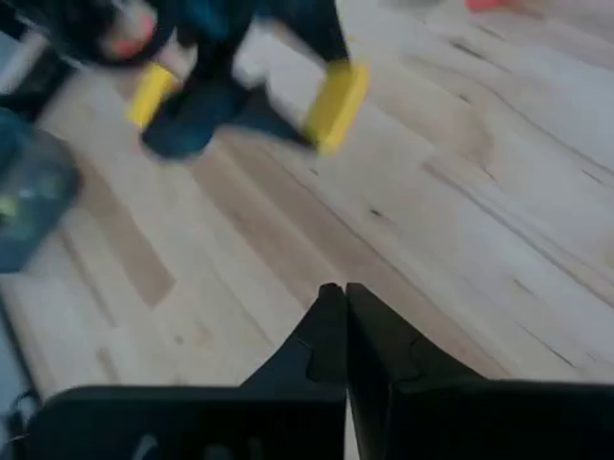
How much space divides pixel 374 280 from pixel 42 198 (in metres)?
0.428

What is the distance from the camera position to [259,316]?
38.1cm

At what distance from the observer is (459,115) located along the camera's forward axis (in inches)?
13.44

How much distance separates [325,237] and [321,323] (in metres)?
0.290

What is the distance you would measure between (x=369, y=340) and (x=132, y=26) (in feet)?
2.112

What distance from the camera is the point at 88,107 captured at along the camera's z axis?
1.903ft

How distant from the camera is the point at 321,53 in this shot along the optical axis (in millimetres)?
281

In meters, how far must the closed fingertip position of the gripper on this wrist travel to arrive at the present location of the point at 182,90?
0.158

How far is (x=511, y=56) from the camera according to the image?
334 millimetres

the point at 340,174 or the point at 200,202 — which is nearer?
the point at 340,174

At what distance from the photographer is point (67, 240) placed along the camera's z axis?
53.4 cm

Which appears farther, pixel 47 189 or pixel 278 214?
pixel 47 189

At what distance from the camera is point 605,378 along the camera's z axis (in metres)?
0.261

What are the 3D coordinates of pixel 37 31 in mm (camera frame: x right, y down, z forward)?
(-454, -335, 689)

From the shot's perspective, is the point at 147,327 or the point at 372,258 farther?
the point at 147,327

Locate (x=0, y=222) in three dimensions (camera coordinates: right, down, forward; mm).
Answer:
(-458, -10, 607)

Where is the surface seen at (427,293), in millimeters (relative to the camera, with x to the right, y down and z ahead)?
(93, 49, 321)

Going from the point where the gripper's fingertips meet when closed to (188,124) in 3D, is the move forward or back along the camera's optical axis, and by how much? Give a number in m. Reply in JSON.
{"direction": "forward", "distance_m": 0.095}

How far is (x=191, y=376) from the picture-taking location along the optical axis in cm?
39.9

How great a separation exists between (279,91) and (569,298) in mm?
318

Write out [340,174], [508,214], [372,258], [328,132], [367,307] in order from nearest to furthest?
[367,307] → [328,132] → [508,214] → [372,258] → [340,174]

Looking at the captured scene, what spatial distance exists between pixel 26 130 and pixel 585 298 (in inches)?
24.11

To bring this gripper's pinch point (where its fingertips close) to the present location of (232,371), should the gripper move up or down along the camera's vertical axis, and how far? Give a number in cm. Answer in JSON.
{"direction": "down", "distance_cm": 11.1}

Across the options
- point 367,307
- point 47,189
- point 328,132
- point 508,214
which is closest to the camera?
point 367,307

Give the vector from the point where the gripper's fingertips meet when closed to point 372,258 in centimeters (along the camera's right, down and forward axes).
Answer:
(4.6, 0.4, 23.7)

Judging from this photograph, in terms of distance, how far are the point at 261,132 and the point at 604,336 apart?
0.252 meters

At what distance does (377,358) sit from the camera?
68mm
